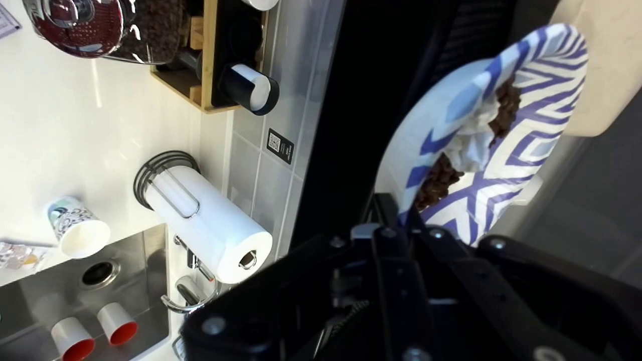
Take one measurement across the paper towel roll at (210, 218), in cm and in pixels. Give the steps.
True size ~ 12.7 cm
Opposite edges: (187, 245), (227, 199)
Size in pixels = sqrt((227 - 187)**2 + (245 - 199)**2) = 61 px
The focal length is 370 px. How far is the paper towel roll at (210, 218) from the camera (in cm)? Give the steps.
Distance = focal length * true size / size in pixels = 370 * 12.7 / 61 = 77.0 cm
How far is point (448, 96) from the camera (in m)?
0.143
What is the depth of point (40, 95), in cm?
63.4
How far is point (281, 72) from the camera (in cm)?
70.1
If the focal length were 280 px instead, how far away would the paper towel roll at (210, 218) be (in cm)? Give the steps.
Distance = focal length * true size / size in pixels = 280 * 12.7 / 61 = 58.3 cm
